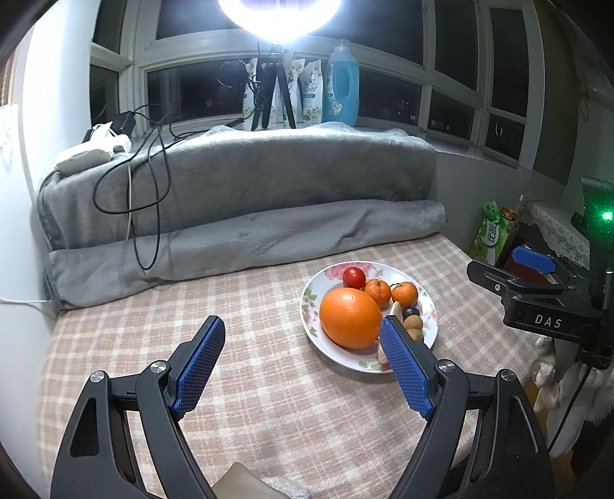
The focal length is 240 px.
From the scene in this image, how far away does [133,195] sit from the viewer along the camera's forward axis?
28.8 cm

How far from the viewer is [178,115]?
83.2cm

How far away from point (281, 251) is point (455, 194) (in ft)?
1.657

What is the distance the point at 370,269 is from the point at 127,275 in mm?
378

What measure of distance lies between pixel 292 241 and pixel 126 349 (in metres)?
0.306

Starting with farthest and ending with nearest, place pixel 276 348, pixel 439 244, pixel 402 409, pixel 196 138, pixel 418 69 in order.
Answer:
pixel 418 69 > pixel 439 244 > pixel 196 138 > pixel 276 348 > pixel 402 409

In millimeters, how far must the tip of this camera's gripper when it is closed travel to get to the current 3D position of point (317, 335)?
130

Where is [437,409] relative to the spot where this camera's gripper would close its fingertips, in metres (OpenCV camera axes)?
(0.042, 0.013, -0.078)

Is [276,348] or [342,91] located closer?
[276,348]

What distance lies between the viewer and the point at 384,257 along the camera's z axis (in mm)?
412

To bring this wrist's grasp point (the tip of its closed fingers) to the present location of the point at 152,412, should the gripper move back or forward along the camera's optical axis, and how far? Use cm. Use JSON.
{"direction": "back", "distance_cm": 8.2}

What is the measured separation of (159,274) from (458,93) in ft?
6.369

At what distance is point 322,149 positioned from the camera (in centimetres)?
35.9

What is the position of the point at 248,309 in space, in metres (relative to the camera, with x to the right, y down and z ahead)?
(-0.074, 0.074, 0.309)

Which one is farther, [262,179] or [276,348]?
[262,179]

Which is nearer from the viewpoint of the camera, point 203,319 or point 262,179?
point 203,319

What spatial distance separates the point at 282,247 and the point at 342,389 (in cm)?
23.5

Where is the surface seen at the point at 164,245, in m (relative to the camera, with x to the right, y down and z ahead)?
(-0.210, -0.014, 0.315)

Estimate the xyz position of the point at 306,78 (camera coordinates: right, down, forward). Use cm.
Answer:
(1.1, -57.5, 61.3)

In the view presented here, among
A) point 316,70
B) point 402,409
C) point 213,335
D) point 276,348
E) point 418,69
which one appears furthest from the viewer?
point 418,69

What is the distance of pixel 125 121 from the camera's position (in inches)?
11.52

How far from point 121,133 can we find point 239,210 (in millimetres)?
282

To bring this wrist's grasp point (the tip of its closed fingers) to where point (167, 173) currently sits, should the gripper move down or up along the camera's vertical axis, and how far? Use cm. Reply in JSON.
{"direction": "up", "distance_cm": 15.0}

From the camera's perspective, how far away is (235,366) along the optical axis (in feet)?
0.782

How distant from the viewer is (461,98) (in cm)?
113.3

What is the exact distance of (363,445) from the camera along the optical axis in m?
0.164

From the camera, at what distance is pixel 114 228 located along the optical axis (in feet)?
0.995
